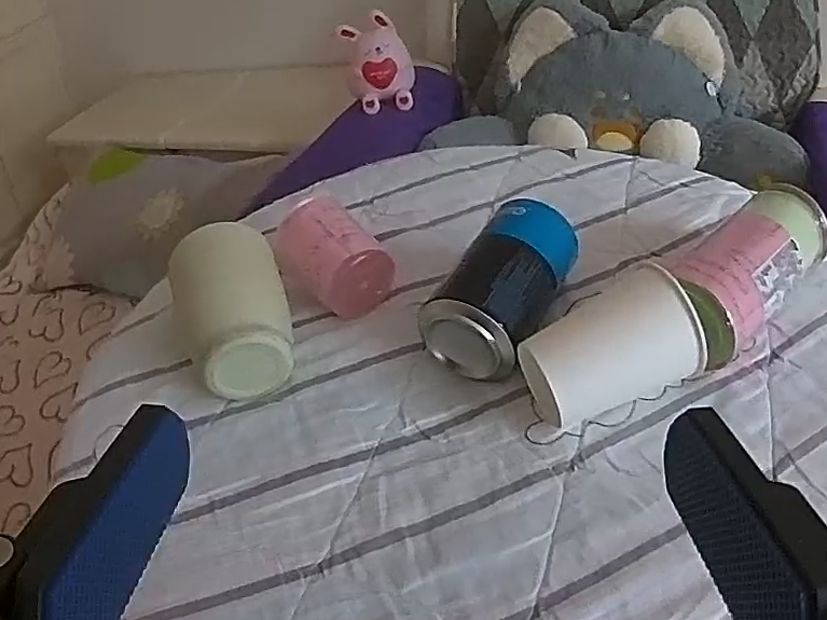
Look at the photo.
In the real world, how long is the small pink cup at column 335, row 255 (inches)? -> 3.6 inches
I'd like to know the width of the small pink cup at column 335, row 255. Measure in inches. -> 2.3 inches
What's the spatial distance between the white paper cup at column 610, row 357 and the dark can at column 502, row 292 (inches)? -> 3.0 inches
Can you tell how far the dark can is from the camera (inches)? -> 15.1 inches
Which one's nearer, the pale green cup at column 233, row 308 or the white paper cup at column 610, row 357? -> the white paper cup
Tell which is farther away: the small pink cup at column 335, row 255 or the round table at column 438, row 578. -> the small pink cup
